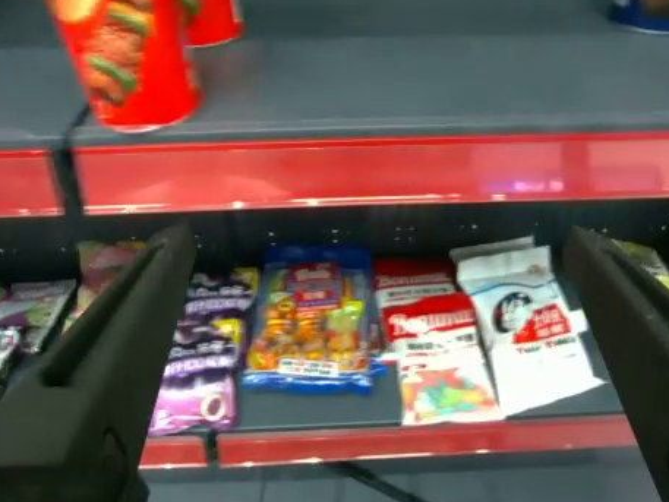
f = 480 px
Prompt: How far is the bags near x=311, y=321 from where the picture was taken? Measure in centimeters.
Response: Relative to the camera, the bags near x=311, y=321 sits at a depth of 64.6 cm.

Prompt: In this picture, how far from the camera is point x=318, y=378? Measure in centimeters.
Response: The estimated depth of point x=318, y=378 from the camera is 59.4 cm.

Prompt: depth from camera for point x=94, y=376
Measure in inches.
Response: From the viewpoint of this photo, point x=94, y=376 is 3.1 in away.

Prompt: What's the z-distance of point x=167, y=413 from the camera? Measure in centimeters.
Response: Point x=167, y=413 is at a depth of 58.4 cm.

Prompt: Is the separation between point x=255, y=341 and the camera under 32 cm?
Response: No.

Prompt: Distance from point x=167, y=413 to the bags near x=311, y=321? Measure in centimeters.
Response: distance from the bags near x=311, y=321 to point x=167, y=413 is roughly 20.9 cm

